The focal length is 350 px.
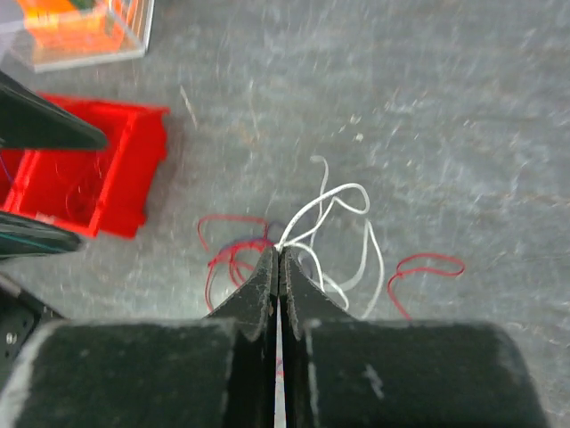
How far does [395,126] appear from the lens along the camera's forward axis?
1.308 ft

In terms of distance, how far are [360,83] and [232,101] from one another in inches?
6.40

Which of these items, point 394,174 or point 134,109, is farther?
point 134,109

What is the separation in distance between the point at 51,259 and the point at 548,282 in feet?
1.88

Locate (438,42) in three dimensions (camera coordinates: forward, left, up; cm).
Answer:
(41.3, -18.6, 20.6)

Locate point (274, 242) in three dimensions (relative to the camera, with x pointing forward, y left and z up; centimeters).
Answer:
(39.6, 1.0, -3.2)

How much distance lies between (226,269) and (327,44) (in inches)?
12.19

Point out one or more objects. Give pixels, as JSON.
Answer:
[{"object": "white cable", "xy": [355, 210]}]

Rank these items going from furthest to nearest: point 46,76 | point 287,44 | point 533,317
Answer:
point 46,76 > point 287,44 > point 533,317

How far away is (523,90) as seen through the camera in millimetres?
378

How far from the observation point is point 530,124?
0.37 metres

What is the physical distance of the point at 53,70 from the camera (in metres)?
0.54

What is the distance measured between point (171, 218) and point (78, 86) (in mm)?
273

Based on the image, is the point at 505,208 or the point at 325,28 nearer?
the point at 505,208

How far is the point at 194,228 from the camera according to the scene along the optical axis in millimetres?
421

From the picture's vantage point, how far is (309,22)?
0.46m

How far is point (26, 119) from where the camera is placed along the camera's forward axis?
181mm

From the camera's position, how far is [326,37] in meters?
0.45
